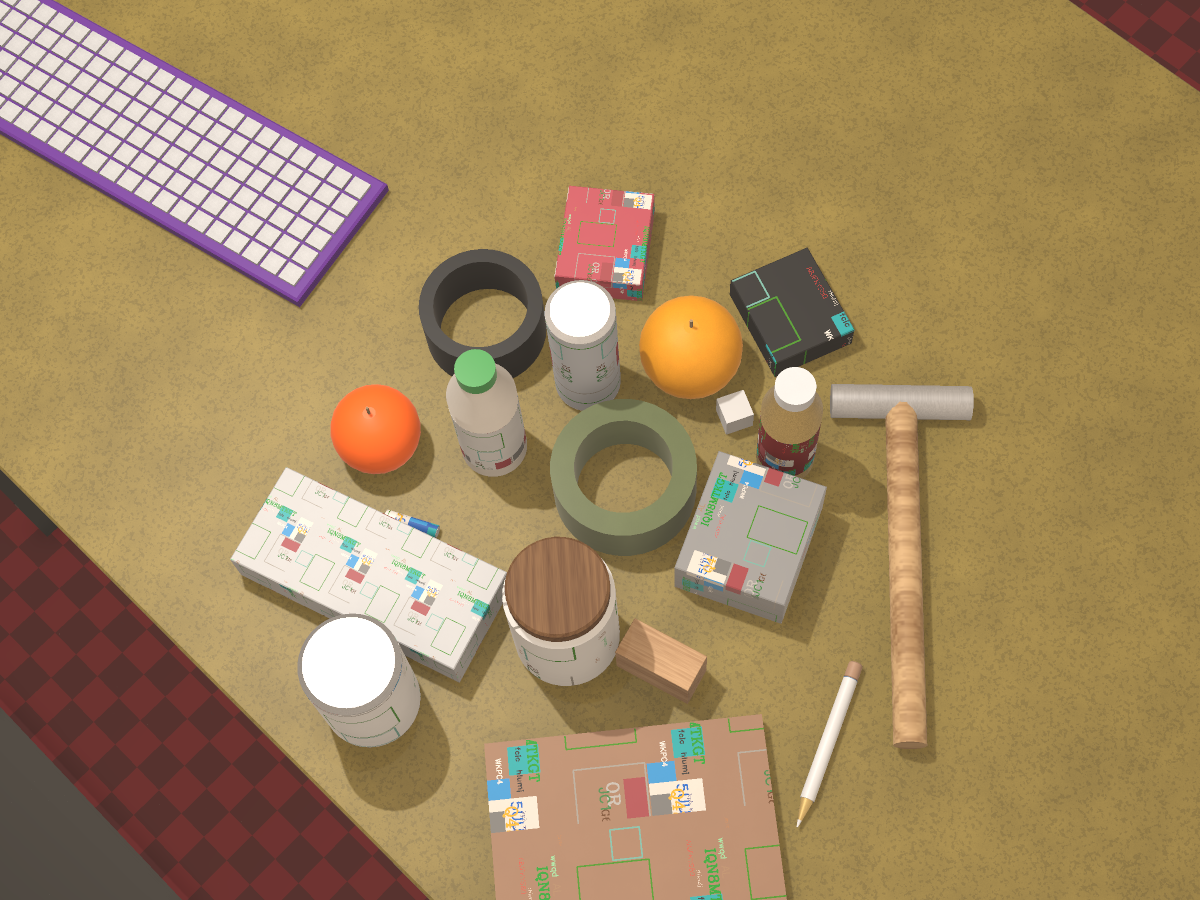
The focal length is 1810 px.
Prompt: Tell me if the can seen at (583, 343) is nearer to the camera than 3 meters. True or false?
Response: true

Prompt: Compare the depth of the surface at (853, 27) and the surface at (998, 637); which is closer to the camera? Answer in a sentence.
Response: The nearer one is the surface at (998, 637).

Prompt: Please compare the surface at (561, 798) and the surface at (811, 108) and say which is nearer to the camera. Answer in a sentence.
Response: I'd say the surface at (561, 798).

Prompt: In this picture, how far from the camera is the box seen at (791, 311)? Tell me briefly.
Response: Estimated at 1.5 meters.

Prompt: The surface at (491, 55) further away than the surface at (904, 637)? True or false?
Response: true

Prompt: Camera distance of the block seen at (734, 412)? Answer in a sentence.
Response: I'd say 1.4 meters.

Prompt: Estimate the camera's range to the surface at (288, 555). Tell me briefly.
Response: 1.4 meters or so.

